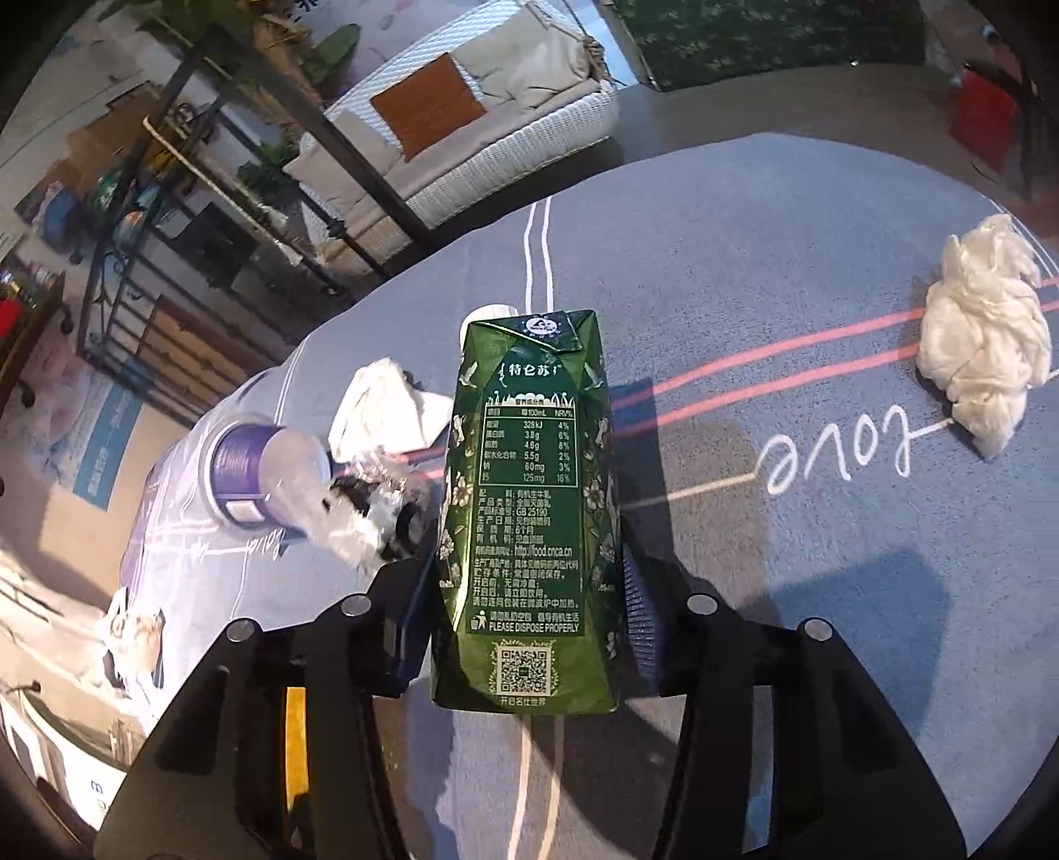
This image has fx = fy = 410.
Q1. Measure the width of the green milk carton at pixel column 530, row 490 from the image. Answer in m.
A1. Around 0.043m, I'd say.

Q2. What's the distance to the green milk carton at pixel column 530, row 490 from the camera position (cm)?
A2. Somewhere near 9.7cm.

